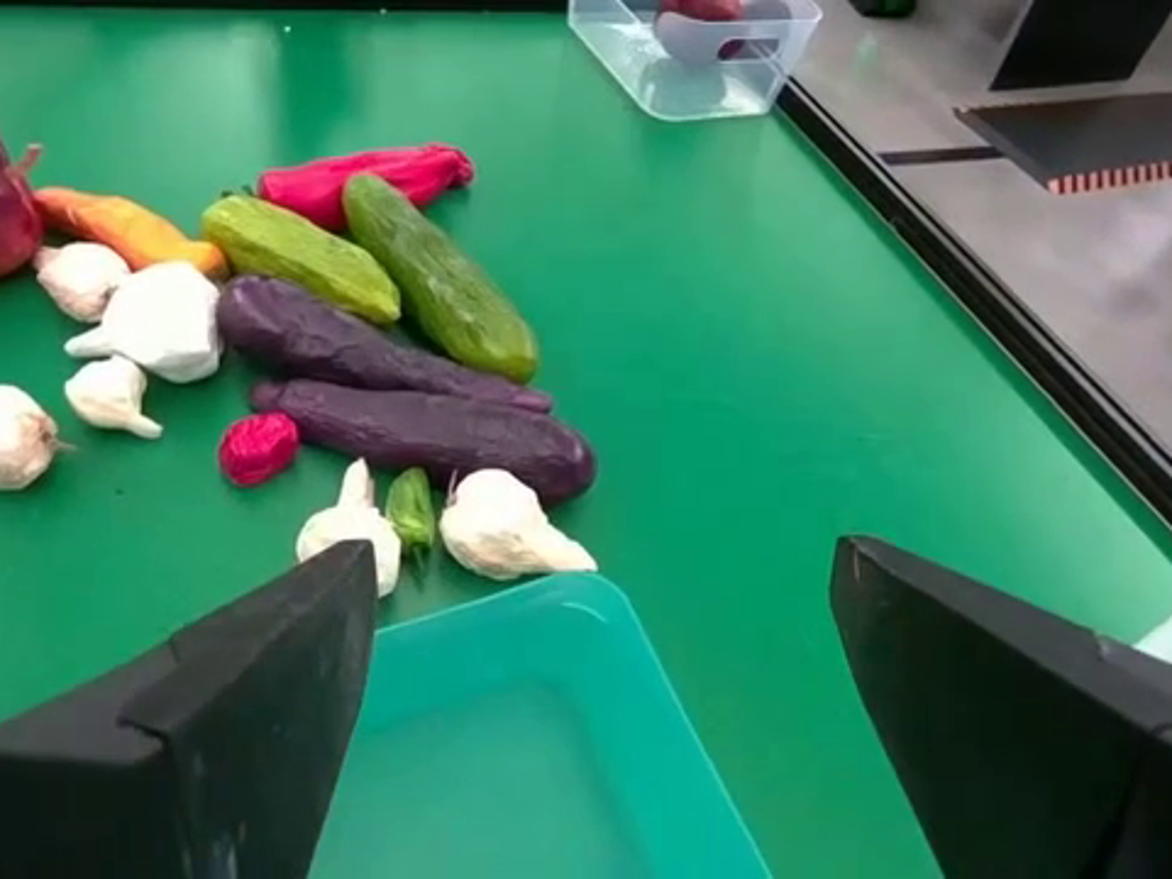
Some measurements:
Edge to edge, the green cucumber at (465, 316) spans 41 millimeters.
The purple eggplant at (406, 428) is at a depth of 353 millimeters.
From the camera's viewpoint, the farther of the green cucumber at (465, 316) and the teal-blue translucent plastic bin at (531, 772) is the green cucumber.
